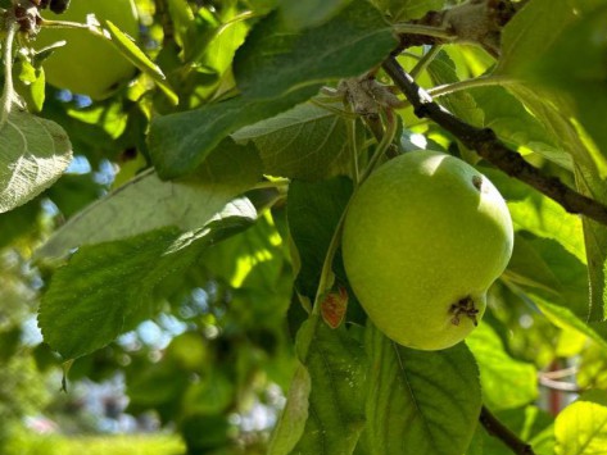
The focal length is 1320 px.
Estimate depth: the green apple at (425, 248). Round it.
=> 39 centimetres.
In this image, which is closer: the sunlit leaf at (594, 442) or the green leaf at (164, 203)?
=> The green leaf.
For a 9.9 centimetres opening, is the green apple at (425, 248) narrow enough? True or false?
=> True.
